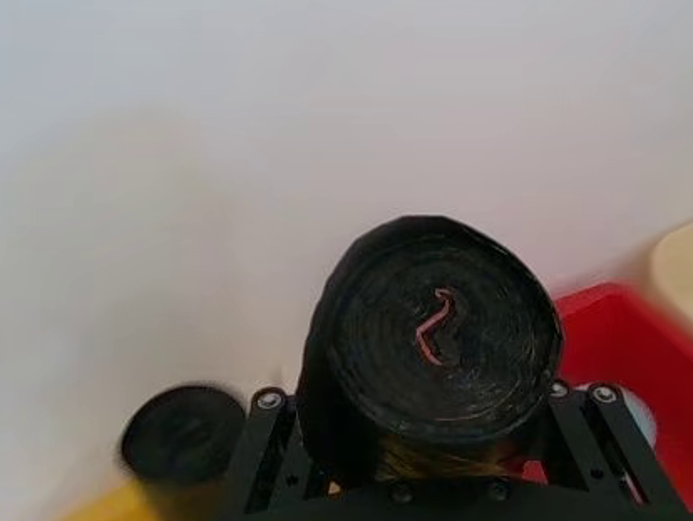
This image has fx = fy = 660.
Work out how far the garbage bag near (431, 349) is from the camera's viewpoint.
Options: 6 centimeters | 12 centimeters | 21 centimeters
12 centimeters
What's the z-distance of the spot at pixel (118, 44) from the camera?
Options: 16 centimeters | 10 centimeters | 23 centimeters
23 centimeters
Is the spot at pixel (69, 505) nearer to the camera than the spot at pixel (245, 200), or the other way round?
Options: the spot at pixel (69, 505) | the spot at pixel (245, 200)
the spot at pixel (245, 200)
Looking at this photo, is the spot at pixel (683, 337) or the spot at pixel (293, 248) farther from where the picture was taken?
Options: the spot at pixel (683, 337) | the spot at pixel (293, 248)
the spot at pixel (683, 337)
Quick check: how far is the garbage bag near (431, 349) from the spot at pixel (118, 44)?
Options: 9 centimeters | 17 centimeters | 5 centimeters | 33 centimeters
17 centimeters
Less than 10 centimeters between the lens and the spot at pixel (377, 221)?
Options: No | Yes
No
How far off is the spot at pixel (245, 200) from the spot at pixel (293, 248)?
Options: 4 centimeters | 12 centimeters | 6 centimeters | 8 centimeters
4 centimeters
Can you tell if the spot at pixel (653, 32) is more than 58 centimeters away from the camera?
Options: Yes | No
No
